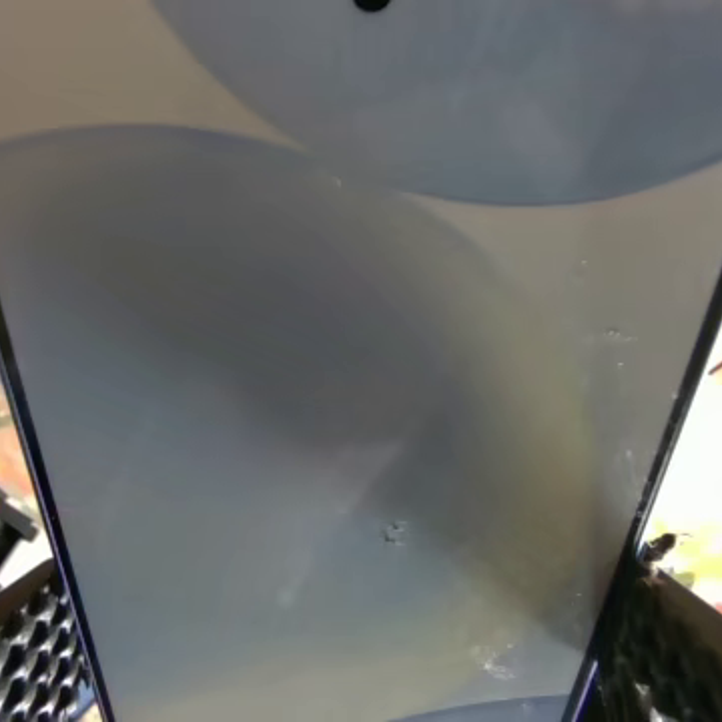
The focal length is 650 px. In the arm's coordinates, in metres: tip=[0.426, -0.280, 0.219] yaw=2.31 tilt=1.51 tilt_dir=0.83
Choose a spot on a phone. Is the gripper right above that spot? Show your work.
Phone: pixel (357, 221)
Spot straight below the gripper: (310, 592)
Offset right in the picture ≈ 0.048 m
Offset up in the picture ≈ 0.013 m
Picture right, in the arm's axes = (cos(yaw), sin(yaw)) = (cos(2.31), sin(2.31)) = (-0.674, 0.739)
Picture up, in the arm's axes = (-sin(yaw), cos(yaw)) = (-0.739, -0.674)
Move = offset right * picture right + offset up * picture up = 0.048 * (-0.674, 0.739) + 0.013 * (-0.739, -0.674) = (-0.042, 0.027) m
Goal = tip + move = (0.426, -0.280) + (-0.042, 0.027) = (0.384, -0.253) m
Distance to move = sqrt((-0.042)^2 + 0.027^2) = 0.050 m
Lined up (within 0.02 m)? 0.050 >= 0.02, so no
